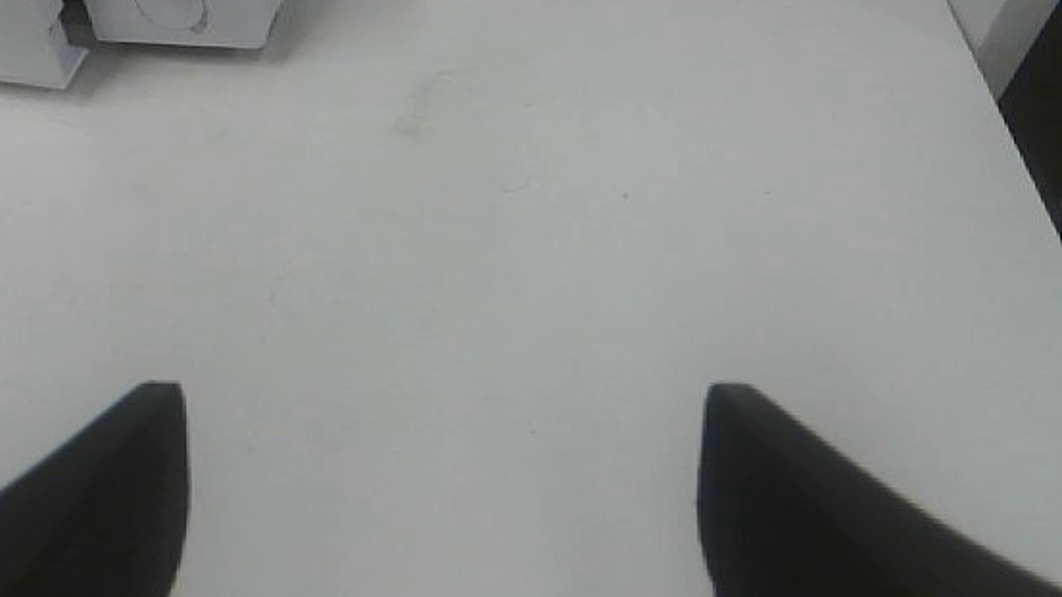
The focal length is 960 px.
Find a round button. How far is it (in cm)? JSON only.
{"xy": [171, 4], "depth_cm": 50.3}
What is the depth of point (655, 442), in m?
0.387
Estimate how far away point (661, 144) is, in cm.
50.2
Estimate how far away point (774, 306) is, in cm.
43.3
